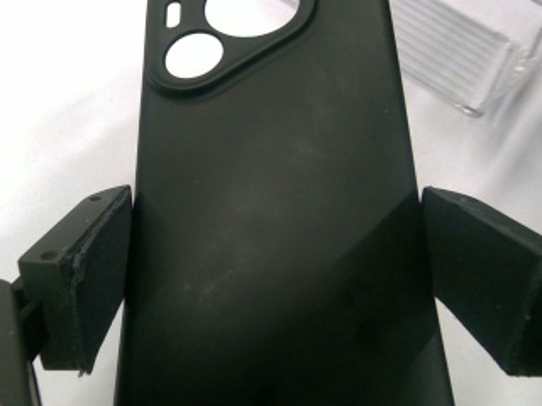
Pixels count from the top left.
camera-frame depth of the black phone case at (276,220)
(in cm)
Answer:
8.4 centimeters or so.
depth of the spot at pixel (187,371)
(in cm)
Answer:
7.4 centimeters or so.
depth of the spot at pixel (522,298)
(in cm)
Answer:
6.5 centimeters or so.
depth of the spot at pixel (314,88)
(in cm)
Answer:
9.5 centimeters or so.
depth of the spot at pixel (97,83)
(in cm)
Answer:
19.7 centimeters or so.
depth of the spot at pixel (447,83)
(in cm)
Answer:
25.5 centimeters or so.
